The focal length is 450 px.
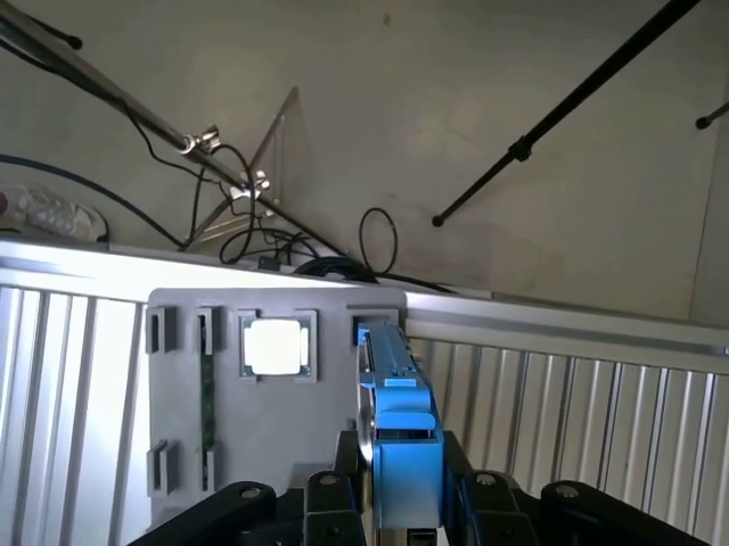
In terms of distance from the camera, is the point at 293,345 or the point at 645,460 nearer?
the point at 293,345

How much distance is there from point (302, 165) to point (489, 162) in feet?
1.677

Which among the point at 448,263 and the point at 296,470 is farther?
the point at 448,263

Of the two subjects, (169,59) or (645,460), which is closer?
(645,460)

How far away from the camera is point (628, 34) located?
1243 millimetres

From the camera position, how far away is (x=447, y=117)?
1.227 m

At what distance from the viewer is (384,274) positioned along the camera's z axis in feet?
3.878

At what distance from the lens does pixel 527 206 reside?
122.8 centimetres

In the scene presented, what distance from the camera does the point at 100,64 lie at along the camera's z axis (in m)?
1.205

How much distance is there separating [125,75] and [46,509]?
1.186 meters

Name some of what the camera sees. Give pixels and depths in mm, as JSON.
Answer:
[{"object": "grey holder", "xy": [285, 438], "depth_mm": 364}, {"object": "disk", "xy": [400, 399], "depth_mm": 125}, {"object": "chip", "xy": [273, 347], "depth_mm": 350}]

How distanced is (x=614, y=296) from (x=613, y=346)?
985 mm

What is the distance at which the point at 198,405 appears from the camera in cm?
34.6

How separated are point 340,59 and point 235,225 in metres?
0.546

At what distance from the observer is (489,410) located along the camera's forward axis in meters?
0.374

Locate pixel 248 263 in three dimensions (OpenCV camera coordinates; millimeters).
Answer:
(-285, -37, 1114)

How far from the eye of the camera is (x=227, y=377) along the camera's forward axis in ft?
1.188

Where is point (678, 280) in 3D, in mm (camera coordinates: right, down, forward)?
(876, 6, 1235)
